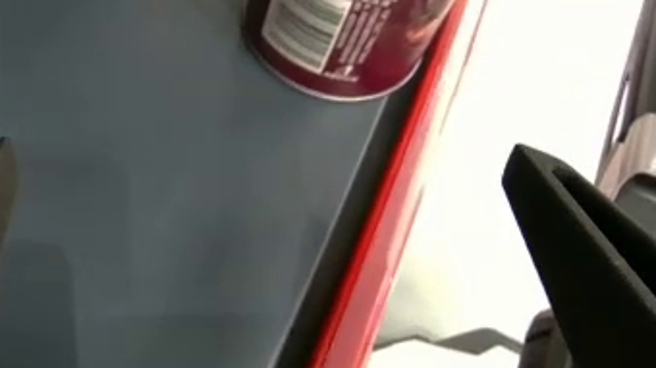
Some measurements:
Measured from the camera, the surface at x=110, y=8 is 215 mm away.
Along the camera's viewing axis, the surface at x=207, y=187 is 190 mm out.
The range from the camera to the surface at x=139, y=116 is 197 mm.
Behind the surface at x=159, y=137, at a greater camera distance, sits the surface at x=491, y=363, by 834 mm.
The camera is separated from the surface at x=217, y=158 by 195 mm.
